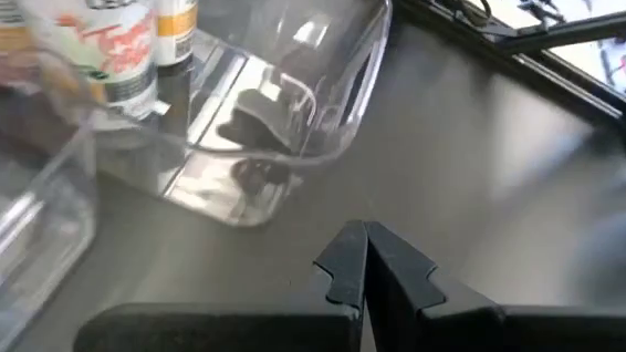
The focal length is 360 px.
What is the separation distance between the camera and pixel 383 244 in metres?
0.086

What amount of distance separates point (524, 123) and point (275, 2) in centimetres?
30.9

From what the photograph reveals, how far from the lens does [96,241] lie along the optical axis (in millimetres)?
208

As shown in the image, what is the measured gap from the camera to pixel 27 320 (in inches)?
7.16

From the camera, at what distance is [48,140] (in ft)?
0.733

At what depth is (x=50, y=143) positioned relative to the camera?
0.223 m

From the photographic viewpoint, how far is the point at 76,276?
0.197 metres

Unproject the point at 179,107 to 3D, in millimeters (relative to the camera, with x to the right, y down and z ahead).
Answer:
(-97, -49, 265)

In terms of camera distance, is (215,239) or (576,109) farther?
(576,109)

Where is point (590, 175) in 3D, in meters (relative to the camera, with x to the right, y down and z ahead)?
(0.323, -0.001, 0.399)

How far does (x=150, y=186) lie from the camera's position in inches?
9.13

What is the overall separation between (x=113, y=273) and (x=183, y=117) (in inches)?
4.51

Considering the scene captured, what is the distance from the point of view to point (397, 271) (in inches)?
2.79

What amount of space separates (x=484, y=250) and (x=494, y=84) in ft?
0.752

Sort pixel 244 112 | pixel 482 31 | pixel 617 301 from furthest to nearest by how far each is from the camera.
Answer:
1. pixel 482 31
2. pixel 617 301
3. pixel 244 112

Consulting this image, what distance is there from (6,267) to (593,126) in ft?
1.985

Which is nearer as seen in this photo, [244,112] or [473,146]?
[244,112]

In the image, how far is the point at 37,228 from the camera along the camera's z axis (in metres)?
0.201

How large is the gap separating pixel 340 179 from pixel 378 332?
0.661 feet

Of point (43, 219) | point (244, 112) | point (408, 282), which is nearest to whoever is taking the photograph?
point (408, 282)

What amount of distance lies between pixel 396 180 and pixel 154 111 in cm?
19.3

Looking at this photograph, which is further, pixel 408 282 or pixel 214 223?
pixel 214 223

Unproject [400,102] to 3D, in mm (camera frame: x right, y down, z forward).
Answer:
(87, -72, 350)
